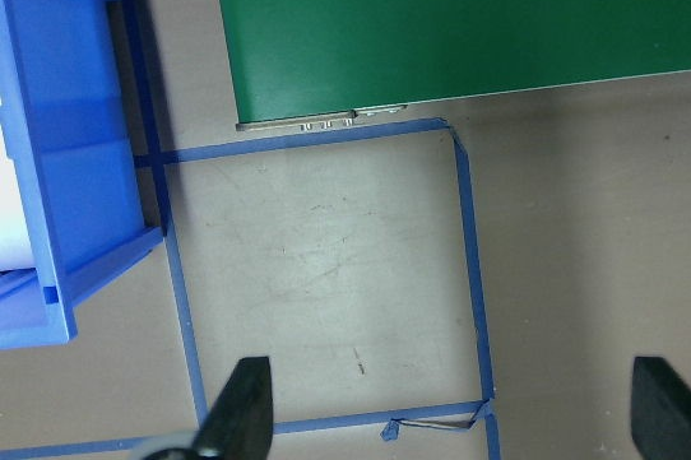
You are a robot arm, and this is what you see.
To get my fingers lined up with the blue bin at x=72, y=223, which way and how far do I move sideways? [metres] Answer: 0.227 m left
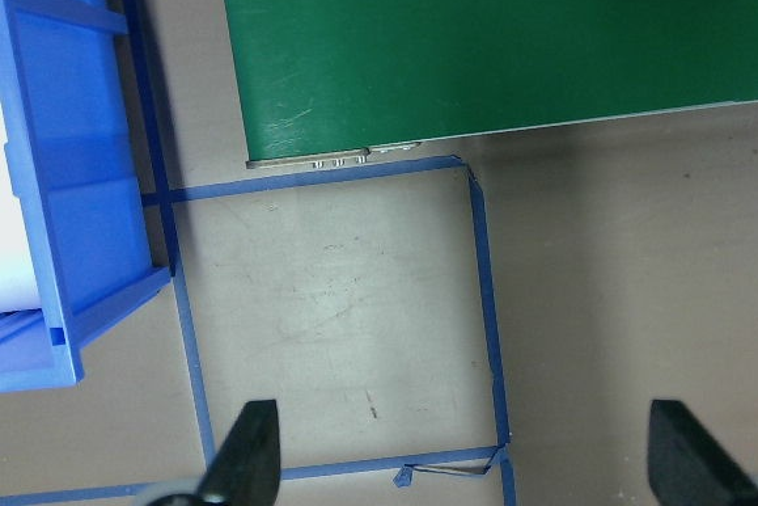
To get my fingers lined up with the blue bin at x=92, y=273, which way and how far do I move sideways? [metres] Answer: 0.224 m left
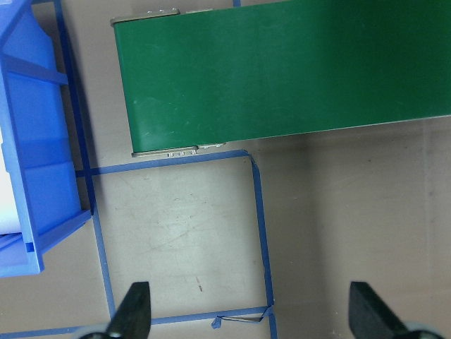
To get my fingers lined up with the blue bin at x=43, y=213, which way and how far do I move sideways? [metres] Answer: 0.225 m left
